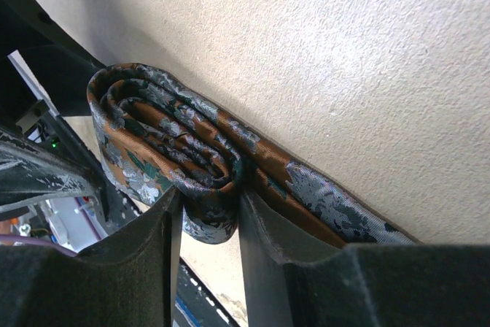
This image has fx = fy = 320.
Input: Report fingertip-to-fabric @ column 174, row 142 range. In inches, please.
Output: 1.1 inches
